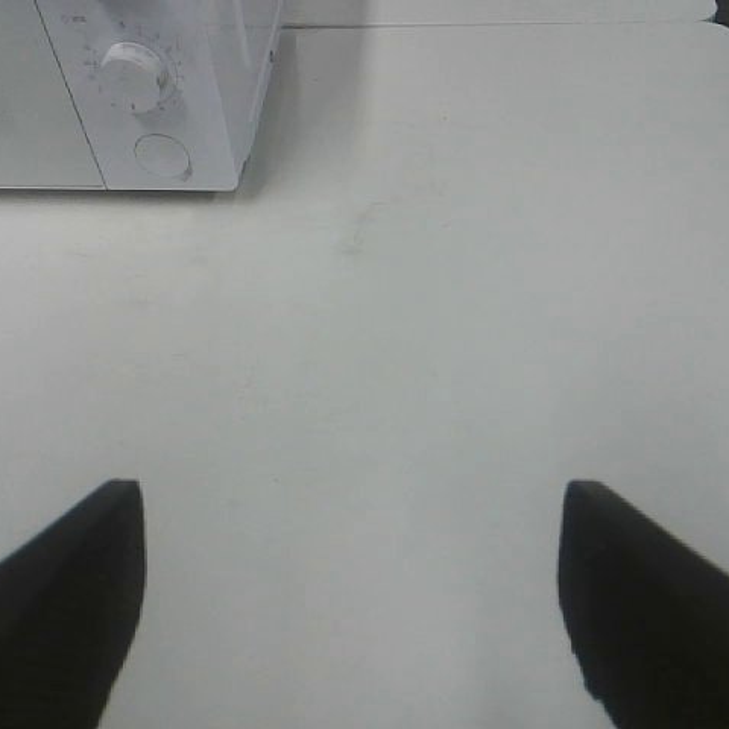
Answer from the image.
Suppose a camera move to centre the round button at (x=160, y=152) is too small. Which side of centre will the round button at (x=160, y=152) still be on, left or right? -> left
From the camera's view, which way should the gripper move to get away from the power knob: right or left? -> right
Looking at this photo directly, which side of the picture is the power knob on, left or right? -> left
